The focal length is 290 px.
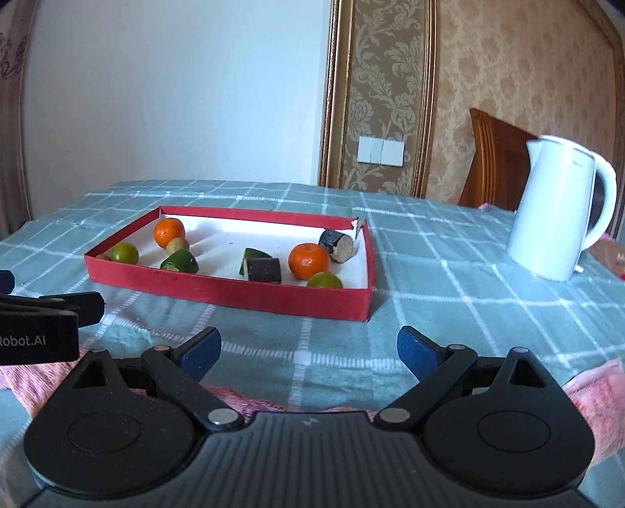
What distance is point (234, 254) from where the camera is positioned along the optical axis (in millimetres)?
358

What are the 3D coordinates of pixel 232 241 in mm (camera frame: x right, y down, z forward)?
(-106, -26, 391)

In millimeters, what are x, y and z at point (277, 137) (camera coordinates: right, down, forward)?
(-111, -424, 946)

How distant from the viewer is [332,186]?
0.963m

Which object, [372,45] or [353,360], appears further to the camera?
[372,45]

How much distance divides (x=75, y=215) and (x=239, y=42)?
0.755 m

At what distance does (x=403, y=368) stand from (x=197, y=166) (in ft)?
3.139

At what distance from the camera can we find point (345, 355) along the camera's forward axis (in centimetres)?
22.0

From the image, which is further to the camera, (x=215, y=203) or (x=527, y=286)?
(x=215, y=203)

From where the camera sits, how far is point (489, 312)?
280 millimetres

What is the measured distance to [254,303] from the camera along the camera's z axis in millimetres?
257

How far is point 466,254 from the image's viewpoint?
1.397ft

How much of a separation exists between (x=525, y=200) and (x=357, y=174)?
0.634 meters

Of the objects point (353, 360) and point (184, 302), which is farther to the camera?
point (184, 302)

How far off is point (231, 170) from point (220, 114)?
0.205m

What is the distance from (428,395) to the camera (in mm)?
63

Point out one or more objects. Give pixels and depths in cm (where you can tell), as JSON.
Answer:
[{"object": "shallow red box", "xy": [234, 291], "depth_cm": 25.1}, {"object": "pink towel", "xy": [594, 387]}, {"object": "wooden headboard", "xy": [496, 156], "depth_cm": 97.6}, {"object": "white electric kettle", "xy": [559, 211], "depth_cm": 34.2}]

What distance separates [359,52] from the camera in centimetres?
78.1
